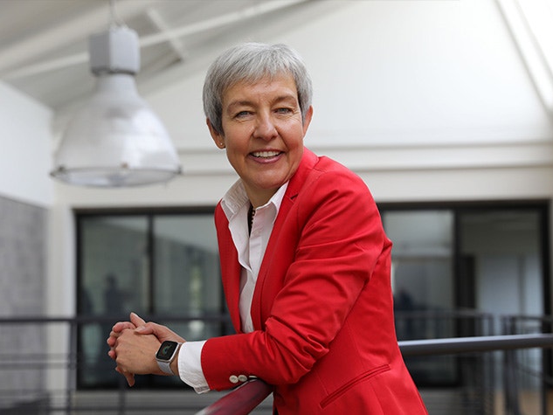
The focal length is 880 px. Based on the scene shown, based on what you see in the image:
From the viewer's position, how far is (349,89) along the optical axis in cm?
624

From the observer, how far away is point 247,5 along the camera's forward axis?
480cm

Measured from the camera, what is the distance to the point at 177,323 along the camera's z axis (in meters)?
6.80

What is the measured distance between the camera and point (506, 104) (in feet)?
20.5

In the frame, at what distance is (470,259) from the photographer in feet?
21.5

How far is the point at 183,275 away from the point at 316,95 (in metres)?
1.72

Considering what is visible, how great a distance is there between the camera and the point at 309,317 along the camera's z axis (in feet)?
2.83

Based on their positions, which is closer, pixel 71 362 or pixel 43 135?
pixel 71 362

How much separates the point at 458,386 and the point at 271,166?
232 inches

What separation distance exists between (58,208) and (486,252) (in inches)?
125

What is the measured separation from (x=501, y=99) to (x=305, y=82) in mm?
5567

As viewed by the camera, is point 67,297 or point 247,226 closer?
point 247,226

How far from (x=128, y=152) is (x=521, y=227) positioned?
4.00 meters

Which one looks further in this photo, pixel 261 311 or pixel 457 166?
pixel 457 166

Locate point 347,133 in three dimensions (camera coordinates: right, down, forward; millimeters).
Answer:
(503, -528, 6290)

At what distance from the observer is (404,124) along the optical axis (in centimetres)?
627

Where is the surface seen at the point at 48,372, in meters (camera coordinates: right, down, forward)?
(-1.66, 1.20, 6.43)

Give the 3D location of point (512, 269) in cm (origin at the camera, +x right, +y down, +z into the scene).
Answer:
(174, 46, 652)

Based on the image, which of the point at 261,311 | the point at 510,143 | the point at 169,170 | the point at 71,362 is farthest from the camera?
the point at 510,143

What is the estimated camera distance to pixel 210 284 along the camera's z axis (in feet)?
22.0

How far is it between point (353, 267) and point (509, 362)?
3001 millimetres

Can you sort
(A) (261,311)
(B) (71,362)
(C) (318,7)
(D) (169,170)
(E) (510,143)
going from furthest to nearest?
1. (E) (510,143)
2. (C) (318,7)
3. (B) (71,362)
4. (D) (169,170)
5. (A) (261,311)

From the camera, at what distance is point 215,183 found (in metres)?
6.46
